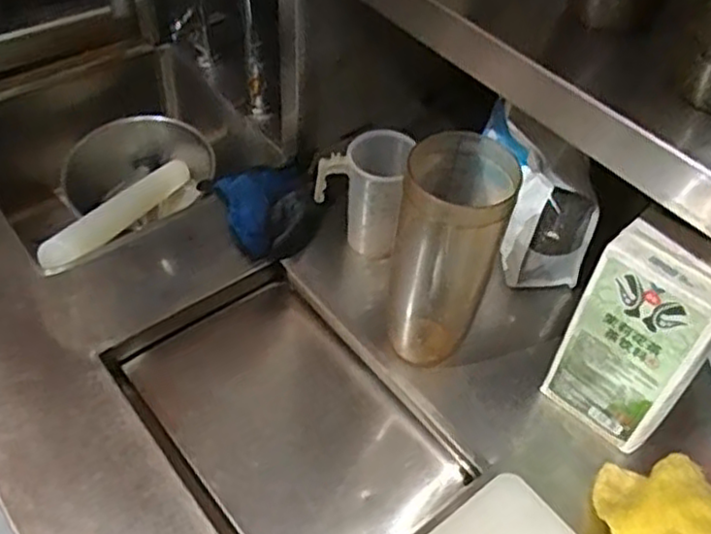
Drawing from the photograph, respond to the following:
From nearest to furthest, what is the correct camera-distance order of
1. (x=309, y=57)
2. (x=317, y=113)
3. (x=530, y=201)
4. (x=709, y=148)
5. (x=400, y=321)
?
(x=709, y=148), (x=400, y=321), (x=530, y=201), (x=309, y=57), (x=317, y=113)

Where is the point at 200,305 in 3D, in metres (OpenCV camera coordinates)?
(-0.160, 0.040, 0.740)

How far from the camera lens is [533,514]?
0.57 metres

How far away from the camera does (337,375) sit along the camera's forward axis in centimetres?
70.9

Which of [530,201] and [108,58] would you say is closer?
[530,201]

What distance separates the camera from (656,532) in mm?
543

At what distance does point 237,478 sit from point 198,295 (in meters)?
0.20

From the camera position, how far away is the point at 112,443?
1.992 feet

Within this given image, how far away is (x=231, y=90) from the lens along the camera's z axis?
1.14 metres

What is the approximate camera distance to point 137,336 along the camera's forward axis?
70.0 cm

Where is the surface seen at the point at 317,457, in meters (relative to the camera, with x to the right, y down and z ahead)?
(-0.034, 0.172, 0.646)

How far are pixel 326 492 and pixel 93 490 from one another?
0.19 metres

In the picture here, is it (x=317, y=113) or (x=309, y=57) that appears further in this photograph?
(x=317, y=113)

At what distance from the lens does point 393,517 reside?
61.5cm

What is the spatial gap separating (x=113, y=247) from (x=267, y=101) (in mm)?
312

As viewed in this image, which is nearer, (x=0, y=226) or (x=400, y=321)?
(x=400, y=321)

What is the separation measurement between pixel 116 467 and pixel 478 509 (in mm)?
297

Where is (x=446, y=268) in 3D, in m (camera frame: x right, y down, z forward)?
(0.078, 0.001, 0.612)

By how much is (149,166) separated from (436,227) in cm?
68.4

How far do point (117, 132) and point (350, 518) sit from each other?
2.319ft

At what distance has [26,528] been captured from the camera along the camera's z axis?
1.828 feet

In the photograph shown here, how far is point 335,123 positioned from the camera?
0.94 meters

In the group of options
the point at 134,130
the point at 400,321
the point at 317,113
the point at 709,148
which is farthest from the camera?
the point at 134,130
